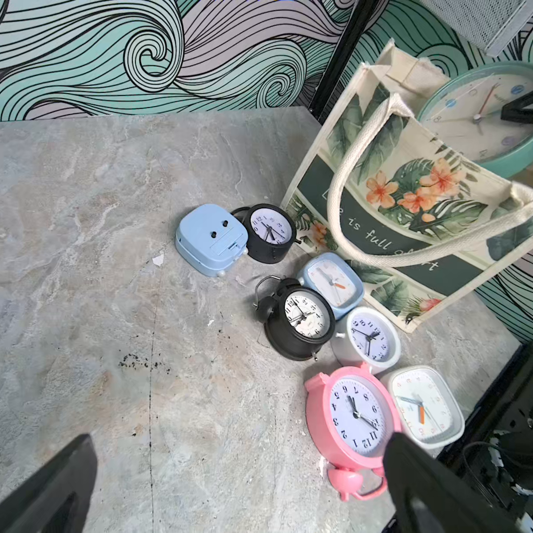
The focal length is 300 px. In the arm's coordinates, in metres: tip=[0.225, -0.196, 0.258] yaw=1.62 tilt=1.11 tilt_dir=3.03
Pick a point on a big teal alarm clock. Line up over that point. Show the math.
Big teal alarm clock: pixel (484, 115)
Where the gripper would land: (163, 481)
Gap right in the image ≈ 0.281 m
Gap up in the image ≈ 0.309 m
Image right, in the arm's axes = (cos(yaw), sin(yaw)) = (cos(1.62), sin(1.62)) = (-0.049, 0.999)
Image up, in the arm's axes = (-sin(yaw), cos(yaw)) = (-0.999, -0.049)
Move = gap right × image right + gap up × image up = 0.281 × (-0.049, 0.999) + 0.309 × (-0.999, -0.049) = (-0.322, 0.266) m
New position = tip + move = (0.225, -0.196) + (-0.322, 0.266) = (-0.097, 0.070) m
Length of the move = √((-0.322)² + 0.266²) = 0.418 m
Lined up to begin with (within 0.02 m)? 0.418 ≥ 0.02, so no
